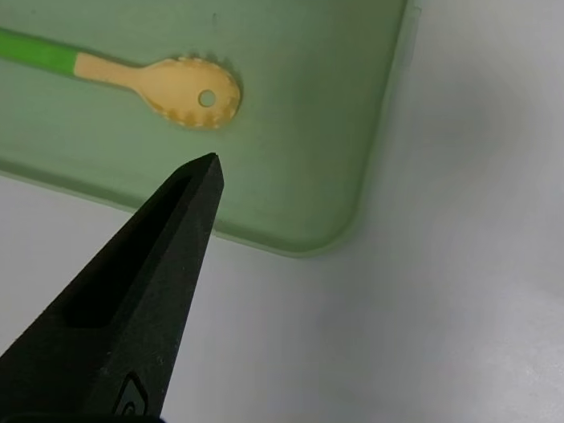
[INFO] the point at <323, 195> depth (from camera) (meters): 0.279
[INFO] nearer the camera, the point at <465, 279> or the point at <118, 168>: point at <465, 279>
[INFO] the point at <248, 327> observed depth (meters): 0.297
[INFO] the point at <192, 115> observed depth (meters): 0.295
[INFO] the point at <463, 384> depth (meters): 0.259
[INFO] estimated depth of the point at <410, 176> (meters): 0.265
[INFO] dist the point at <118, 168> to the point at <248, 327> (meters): 0.118
